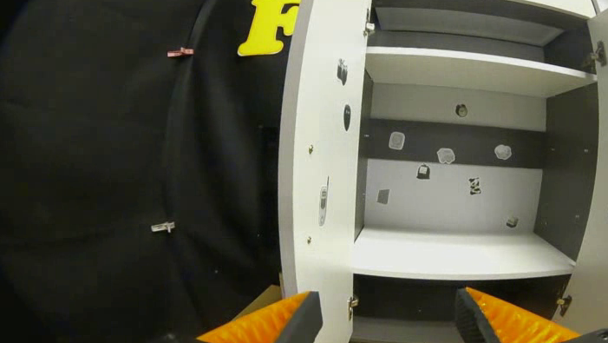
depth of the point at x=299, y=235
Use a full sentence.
From the lens, the point at x=299, y=235 is about 273 millimeters away.
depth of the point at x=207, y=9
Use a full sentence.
From the lens, the point at x=207, y=9 is about 937 millimeters away.
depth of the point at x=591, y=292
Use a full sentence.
From the lens, the point at x=591, y=292 is about 248 millimeters away.
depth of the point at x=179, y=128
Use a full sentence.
From the lens, the point at x=179, y=128 is about 967 millimeters away.
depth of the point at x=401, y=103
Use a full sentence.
From the lens, the point at x=401, y=103 is about 716 millimeters away.
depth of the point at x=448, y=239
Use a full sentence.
From the lens, the point at x=448, y=239 is about 638 millimeters away.
